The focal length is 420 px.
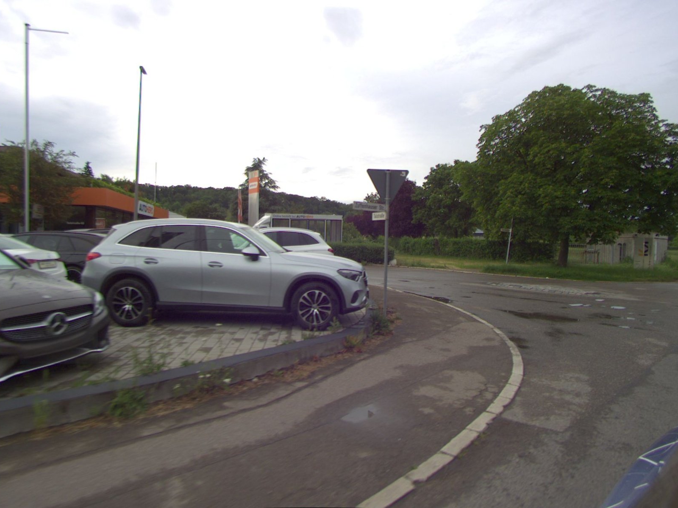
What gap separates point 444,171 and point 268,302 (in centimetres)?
4834

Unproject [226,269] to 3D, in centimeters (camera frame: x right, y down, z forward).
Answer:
(-171, 23, 628)

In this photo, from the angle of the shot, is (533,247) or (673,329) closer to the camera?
(673,329)

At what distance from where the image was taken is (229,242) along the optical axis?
7.84 m

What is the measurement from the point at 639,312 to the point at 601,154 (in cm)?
1293

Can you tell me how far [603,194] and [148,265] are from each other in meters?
23.1

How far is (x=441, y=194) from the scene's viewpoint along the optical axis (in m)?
49.0

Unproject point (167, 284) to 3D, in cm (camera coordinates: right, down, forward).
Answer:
(-263, 45, 629)

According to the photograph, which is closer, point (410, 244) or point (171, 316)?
point (171, 316)

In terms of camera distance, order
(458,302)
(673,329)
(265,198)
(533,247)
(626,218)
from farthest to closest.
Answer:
(265,198)
(533,247)
(626,218)
(458,302)
(673,329)

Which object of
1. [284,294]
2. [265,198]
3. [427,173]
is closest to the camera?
[284,294]

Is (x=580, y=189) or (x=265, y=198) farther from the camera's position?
(x=265, y=198)

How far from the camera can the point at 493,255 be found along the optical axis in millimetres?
42085

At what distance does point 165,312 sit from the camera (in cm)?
739

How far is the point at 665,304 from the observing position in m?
12.0

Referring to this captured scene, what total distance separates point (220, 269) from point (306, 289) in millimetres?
1331

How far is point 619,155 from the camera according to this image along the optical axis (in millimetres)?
20089

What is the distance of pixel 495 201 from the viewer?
24.5 meters

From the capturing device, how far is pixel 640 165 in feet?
72.4

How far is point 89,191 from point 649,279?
112 ft

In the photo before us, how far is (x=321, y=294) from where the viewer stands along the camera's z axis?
6.39 meters

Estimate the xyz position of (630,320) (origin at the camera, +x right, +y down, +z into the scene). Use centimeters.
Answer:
(611, 134, 924)

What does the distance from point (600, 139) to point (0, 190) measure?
107 ft
